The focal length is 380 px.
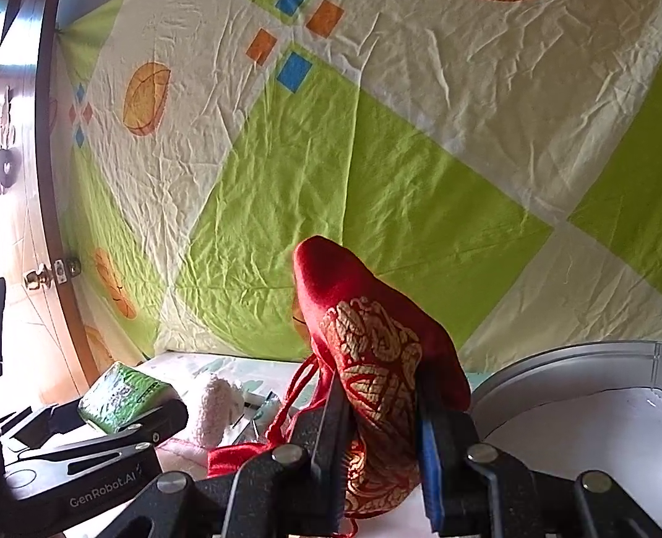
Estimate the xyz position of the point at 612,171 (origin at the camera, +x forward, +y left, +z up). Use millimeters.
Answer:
(280, -263, 97)

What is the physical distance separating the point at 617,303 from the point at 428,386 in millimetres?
358

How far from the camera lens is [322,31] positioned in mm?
370

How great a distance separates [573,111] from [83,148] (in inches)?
33.82

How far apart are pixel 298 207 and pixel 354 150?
0.314 feet

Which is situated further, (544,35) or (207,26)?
(207,26)

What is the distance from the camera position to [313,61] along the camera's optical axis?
1.258 feet

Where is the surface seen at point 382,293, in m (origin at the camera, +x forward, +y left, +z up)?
(0.112, -0.015, -0.007)

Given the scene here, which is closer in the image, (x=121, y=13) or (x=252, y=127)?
(x=252, y=127)

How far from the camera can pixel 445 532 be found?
0.060m

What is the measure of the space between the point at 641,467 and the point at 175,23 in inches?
30.60

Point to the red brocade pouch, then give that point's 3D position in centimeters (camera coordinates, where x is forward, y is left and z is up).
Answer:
(376, 351), at (9.9, -1.2, -2.2)

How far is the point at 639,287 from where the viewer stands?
0.305 m

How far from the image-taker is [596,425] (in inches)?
10.15

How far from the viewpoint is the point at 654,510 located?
0.475 ft

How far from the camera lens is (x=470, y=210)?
0.353 metres

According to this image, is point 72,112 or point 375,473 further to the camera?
point 72,112

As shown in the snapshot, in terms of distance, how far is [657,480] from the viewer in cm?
16.7
